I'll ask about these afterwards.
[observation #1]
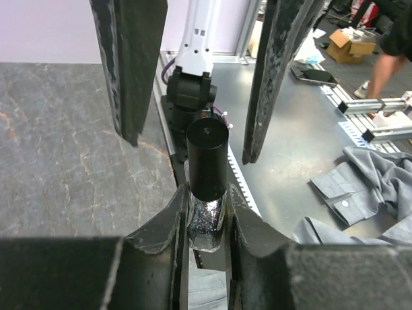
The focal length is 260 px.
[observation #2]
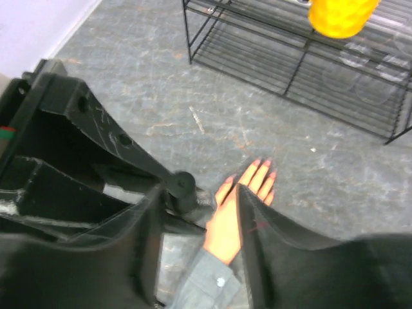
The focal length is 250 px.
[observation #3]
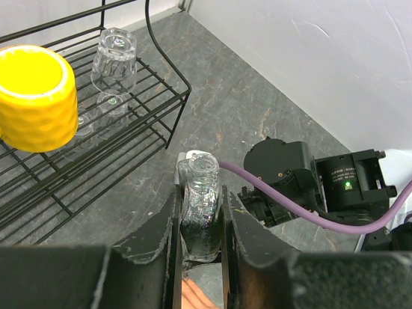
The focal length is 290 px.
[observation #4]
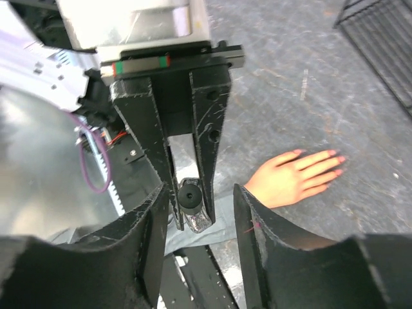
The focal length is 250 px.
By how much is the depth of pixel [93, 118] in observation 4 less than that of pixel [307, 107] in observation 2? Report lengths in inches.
3.3 inches

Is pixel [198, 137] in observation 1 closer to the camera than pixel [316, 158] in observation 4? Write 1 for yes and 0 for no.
1

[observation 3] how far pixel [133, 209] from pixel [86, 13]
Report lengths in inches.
about 11.7 inches

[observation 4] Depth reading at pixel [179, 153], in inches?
about 20.1 inches

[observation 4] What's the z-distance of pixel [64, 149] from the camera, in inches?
about 21.8 inches

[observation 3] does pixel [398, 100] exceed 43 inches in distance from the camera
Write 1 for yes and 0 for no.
0

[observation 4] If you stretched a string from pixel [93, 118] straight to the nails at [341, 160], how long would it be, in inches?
about 17.0 inches

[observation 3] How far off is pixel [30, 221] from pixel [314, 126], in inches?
about 26.0 inches

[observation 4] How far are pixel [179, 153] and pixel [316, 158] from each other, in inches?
about 10.2 inches

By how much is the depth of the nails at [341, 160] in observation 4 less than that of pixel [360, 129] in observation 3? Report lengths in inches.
13.0 inches

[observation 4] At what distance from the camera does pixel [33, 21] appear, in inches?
about 7.5 inches

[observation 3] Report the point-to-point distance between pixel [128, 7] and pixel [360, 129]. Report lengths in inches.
about 26.0 inches

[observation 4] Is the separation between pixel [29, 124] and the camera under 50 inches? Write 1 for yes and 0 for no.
1

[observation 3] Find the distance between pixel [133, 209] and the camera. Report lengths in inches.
about 19.2 inches

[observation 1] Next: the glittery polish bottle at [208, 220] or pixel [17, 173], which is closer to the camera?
the glittery polish bottle at [208, 220]

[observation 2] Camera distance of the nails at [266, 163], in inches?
about 17.6 inches

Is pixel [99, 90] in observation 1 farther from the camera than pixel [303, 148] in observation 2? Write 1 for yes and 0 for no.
1

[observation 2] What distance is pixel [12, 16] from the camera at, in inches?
about 20.8 inches

